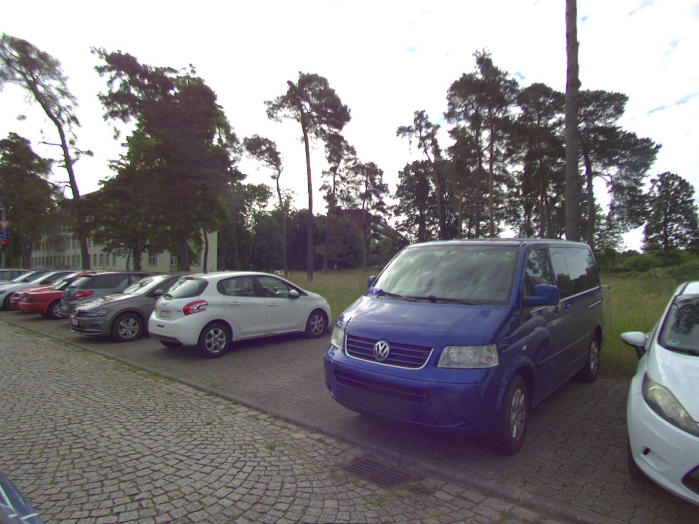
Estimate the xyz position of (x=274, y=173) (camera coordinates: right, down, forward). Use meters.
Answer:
(-10.18, -11.60, 58.53)

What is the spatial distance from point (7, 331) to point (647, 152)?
148 feet

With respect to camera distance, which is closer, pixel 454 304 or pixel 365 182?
pixel 454 304

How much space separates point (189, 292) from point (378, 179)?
59290 mm

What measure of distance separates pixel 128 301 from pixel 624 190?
4467 cm

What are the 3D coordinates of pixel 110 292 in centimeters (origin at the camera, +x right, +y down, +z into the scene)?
(-565, 70, 1016)

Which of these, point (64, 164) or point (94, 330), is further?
point (64, 164)

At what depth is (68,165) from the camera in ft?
117

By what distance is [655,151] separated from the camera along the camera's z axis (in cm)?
3829

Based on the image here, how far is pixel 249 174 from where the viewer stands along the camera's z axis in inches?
1157

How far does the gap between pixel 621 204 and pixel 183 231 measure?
3847cm

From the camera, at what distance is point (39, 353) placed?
25.4 feet

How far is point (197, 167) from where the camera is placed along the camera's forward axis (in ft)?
87.2

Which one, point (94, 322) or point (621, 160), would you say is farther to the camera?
point (621, 160)

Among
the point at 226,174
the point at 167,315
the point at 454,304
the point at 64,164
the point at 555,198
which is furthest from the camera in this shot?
the point at 555,198

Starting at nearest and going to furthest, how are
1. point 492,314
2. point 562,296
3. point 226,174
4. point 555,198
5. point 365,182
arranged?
point 492,314, point 562,296, point 226,174, point 555,198, point 365,182

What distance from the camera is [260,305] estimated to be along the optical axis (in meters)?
8.31

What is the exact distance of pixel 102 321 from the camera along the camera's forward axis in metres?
8.94

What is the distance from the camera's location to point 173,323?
294 inches

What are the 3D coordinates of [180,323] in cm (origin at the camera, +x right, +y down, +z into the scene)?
(-287, 102, 733)

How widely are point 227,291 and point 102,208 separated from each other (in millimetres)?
19274

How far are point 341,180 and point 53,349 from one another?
59.3m

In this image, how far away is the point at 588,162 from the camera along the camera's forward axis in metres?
43.0
